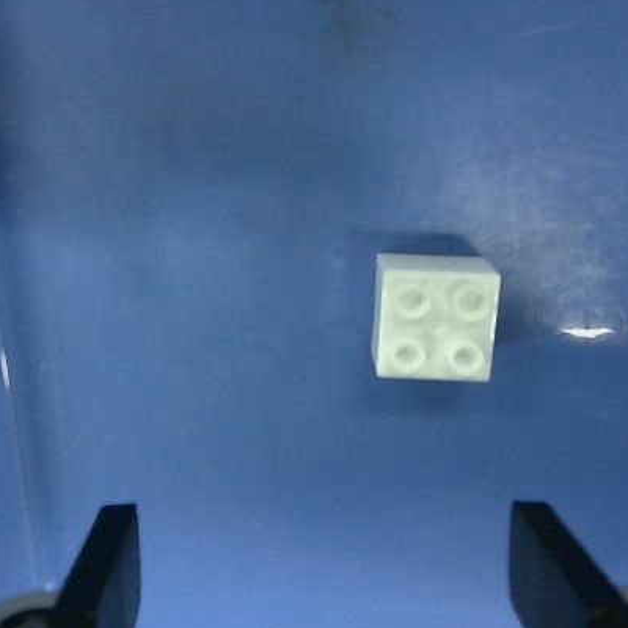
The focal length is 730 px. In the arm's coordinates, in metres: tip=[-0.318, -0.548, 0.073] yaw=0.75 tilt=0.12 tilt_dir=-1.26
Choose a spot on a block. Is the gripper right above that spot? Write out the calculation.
Block: pixel (437, 302)
Going straight down, the gripper lands at: (324, 384)
Offset right in the image ≈ 0.033 m
Offset up in the image ≈ 0.034 m
Image right, in the arm's axes = (cos(yaw), sin(yaw)) = (cos(0.75), sin(0.75)) = (0.732, 0.682)
Image up, in the arm's axes = (-sin(yaw), cos(yaw)) = (-0.682, 0.732)
Move = offset right × image right + offset up × image up = 0.033 × (0.732, 0.682) + 0.034 × (-0.682, 0.732) = (0.001, 0.047) m
Target = tip + move = (-0.318, -0.548) + (0.001, 0.047) = (-0.317, -0.501) m
Length of the move = √(0.001² + 0.047²) = 0.047 m
Lined up (within 0.02 m)? 0.047 ≥ 0.02, so no
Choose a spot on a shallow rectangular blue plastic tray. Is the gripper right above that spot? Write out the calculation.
Shallow rectangular blue plastic tray: pixel (137, 121)
Going straight down, the gripper lands at: (324, 384)
Offset right in the image ≈ -0.055 m
Offset up in the image ≈ 0.087 m
Image right, in the arm's axes = (cos(yaw), sin(yaw)) = (cos(0.75), sin(0.75)) = (0.732, 0.682)
Image up, in the arm's axes = (-sin(yaw), cos(yaw)) = (-0.682, 0.732)
Move = offset right × image right + offset up × image up = -0.055 × (0.732, 0.682) + 0.087 × (-0.682, 0.732) = (-0.100, 0.026) m
Target = tip + move = (-0.318, -0.548) + (-0.100, 0.026) = (-0.418, -0.522) m
Length of the move = √((-0.100)² + 0.026²) = 0.103 m
Lined up (within 0.02 m)? 0.103 ≥ 0.02, so no
